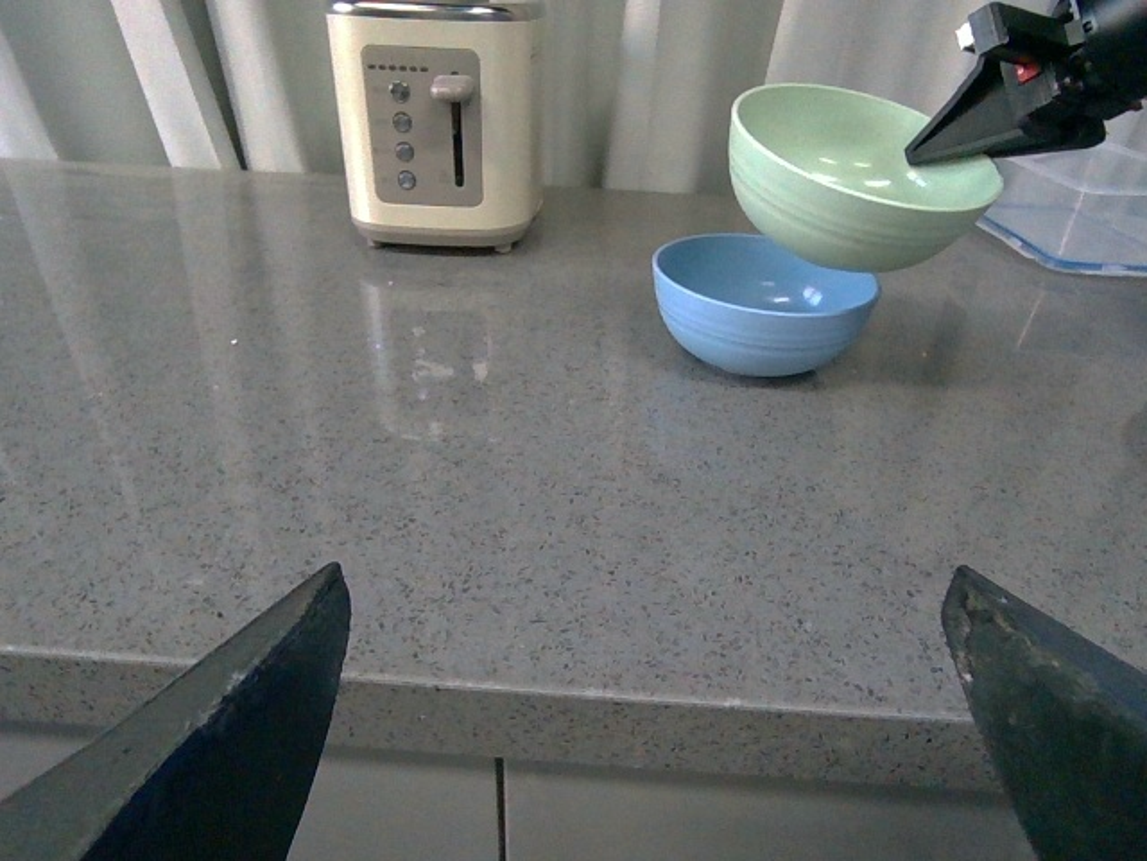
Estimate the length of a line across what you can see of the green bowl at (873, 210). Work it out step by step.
Physical span ≈ 12.7 cm
Opposite edges: (731, 141), (974, 223)
Span in the image = sqrt((974 - 731)^2 + (223 - 141)^2) = 256 px
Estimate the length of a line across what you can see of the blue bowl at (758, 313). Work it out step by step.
Physical span ≈ 11.6 cm
Opposite edges: (652, 270), (851, 341)
Span in the image = sqrt((851 - 652)^2 + (341 - 270)^2) = 211 px
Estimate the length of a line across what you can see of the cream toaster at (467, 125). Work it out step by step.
Physical span ≈ 14.9 cm
Opposite edges: (341, 125), (538, 125)
Span in the image = 538 - 341 = 197 px
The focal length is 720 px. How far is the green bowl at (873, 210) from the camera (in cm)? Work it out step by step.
Depth = focal length * physical span / span in the image = 720 * 12.7 / 256 = 35.7 cm
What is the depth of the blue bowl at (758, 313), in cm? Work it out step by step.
Depth = focal length * physical span / span in the image = 720 * 11.6 / 211 = 39.6 cm
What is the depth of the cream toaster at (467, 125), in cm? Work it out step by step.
Depth = focal length * physical span / span in the image = 720 * 14.9 / 197 = 54.5 cm
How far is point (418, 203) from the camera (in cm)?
55.2
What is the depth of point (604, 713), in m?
0.238
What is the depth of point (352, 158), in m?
0.547
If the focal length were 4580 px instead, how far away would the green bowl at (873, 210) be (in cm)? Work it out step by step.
Depth = focal length * physical span / span in the image = 4580 * 12.7 / 256 = 227.2 cm
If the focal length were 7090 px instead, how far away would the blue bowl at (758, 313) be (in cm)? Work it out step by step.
Depth = focal length * physical span / span in the image = 7090 * 11.6 / 211 = 389.8 cm
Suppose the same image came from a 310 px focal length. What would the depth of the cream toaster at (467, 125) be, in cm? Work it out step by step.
Depth = focal length * physical span / span in the image = 310 * 14.9 / 197 = 23.4 cm
